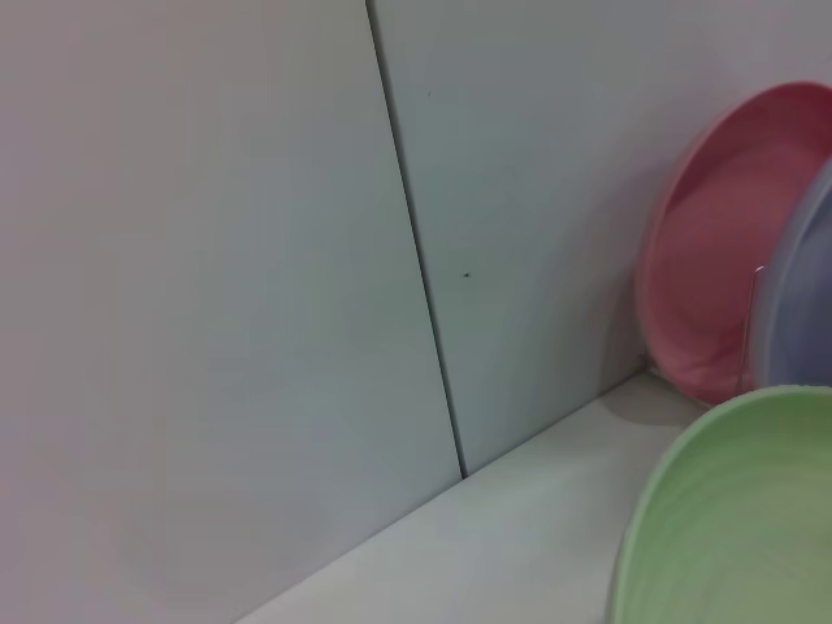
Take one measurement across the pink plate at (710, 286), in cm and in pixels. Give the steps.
Physical size ≈ 18.1 cm
Opposite edges: (672, 384), (777, 86)
Size in pixels = √((777 − 672)² + (384 − 86)²) = 316 px
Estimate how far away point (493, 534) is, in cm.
45.9
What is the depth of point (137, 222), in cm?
33.1
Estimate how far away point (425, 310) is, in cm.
43.5
